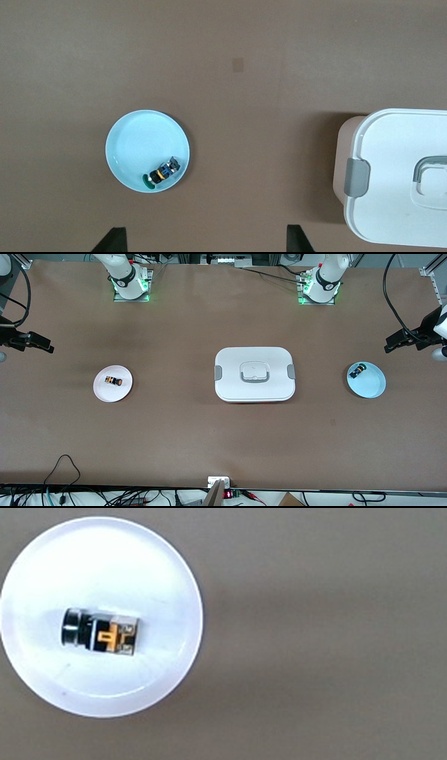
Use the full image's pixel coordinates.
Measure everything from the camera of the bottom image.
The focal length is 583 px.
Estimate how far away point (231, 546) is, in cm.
53.2
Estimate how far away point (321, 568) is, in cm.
53.4
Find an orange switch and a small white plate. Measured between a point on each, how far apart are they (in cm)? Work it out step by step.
Orange switch: pixel (102, 631), depth ≈ 51.0 cm
Small white plate: pixel (44, 682), depth ≈ 54.9 cm
Difference in the image plane ≈ 7.7 cm
Depth difference = 54.9 − 51.0 = 3.9 cm
Distance = √(difference in the image plane² + depth difference²) = √(7.7² + 3.9²) = 8.6 cm
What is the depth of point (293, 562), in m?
0.533
